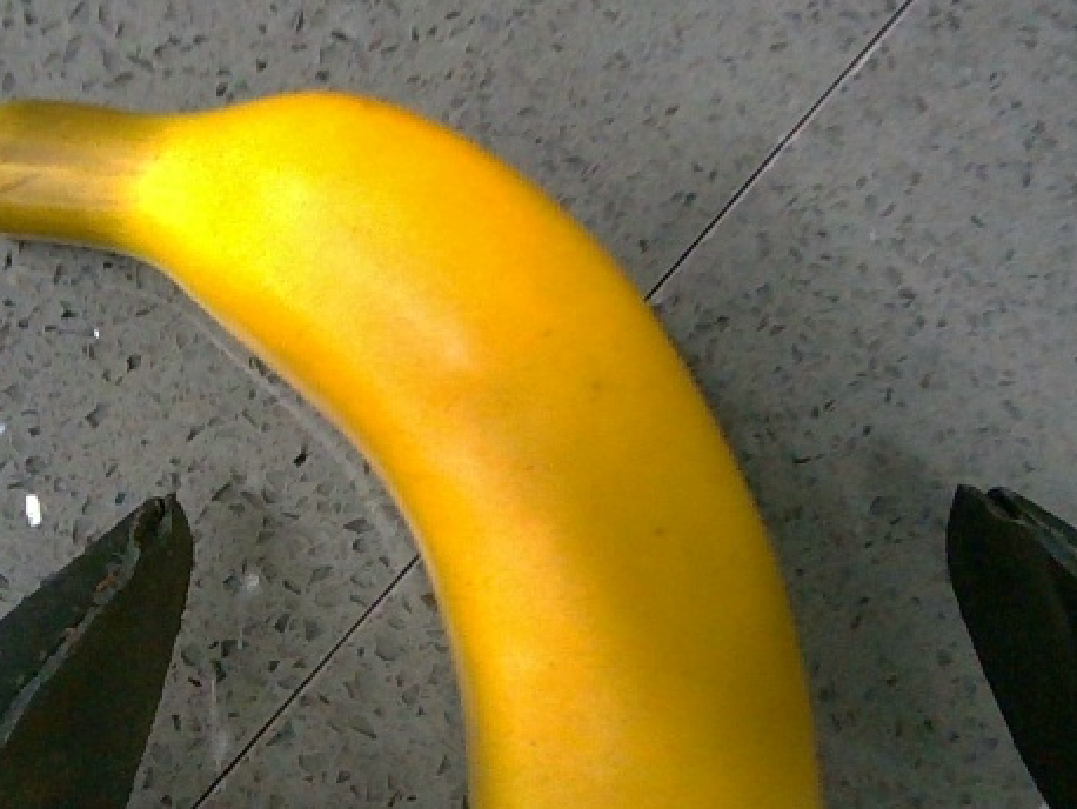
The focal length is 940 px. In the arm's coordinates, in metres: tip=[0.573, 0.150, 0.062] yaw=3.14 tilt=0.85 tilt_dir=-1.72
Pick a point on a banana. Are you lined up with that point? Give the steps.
Banana: at (403, 276)
Spot straight below the gripper: (537, 515)
Error right in the picture ≈ -0.017 m
Error up in the picture ≈ 0.023 m
Picture right, in the arm's axes = (cos(yaw), sin(yaw)) = (cos(3.14), sin(3.14)) = (-1.000, 0.002)
Picture up, in the arm's axes = (-sin(yaw), cos(yaw)) = (-0.002, -1.000)
Move = error right × picture right + error up × picture up = -0.017 × (-1.000, 0.002) + 0.023 × (-0.002, -1.000) = (0.017, -0.023) m
Target = tip + move = (0.573, 0.150) + (0.017, -0.023) = (0.590, 0.127) m
Distance to move = √(0.017² + (-0.023)²) = 0.029 m
Lined up (within 0.02 m)? 0.029 ≥ 0.02, so no
